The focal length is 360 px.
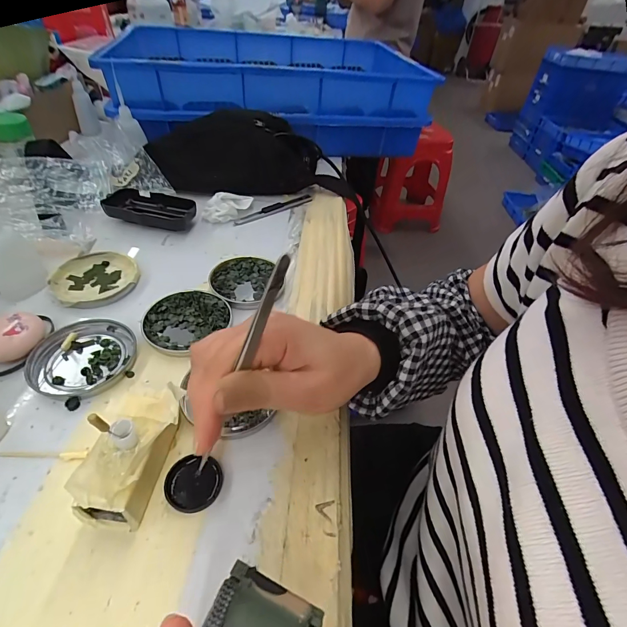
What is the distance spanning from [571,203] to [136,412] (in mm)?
320

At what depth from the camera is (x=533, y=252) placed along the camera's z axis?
0.256 m

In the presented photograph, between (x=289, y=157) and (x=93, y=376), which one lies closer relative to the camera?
(x=93, y=376)

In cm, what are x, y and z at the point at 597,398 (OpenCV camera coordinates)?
(13.0, 3.9, 16.4)

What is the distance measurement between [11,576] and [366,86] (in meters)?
0.701

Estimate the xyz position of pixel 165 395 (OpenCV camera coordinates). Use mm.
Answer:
(-103, 57, 249)

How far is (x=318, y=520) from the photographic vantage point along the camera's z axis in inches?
9.09

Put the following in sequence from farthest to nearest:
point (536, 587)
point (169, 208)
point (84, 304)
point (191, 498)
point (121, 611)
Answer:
point (169, 208) → point (84, 304) → point (191, 498) → point (121, 611) → point (536, 587)

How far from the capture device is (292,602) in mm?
150

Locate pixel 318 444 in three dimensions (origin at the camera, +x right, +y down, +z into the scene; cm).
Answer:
(0.4, 9.8, 26.6)

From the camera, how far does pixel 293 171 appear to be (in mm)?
538

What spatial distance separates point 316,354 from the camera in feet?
0.685

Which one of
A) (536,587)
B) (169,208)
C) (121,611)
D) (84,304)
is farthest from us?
(169,208)

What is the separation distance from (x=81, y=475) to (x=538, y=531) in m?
0.235

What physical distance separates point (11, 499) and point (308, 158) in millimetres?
502

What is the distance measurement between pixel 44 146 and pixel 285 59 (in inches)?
22.12

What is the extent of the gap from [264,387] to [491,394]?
132 millimetres

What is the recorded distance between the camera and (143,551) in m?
0.212

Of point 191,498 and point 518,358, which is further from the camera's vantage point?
point 191,498

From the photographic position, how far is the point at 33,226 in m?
0.410

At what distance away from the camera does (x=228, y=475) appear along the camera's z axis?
24.4cm

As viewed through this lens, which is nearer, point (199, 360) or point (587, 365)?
point (587, 365)

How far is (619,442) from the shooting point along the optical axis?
5.94 inches
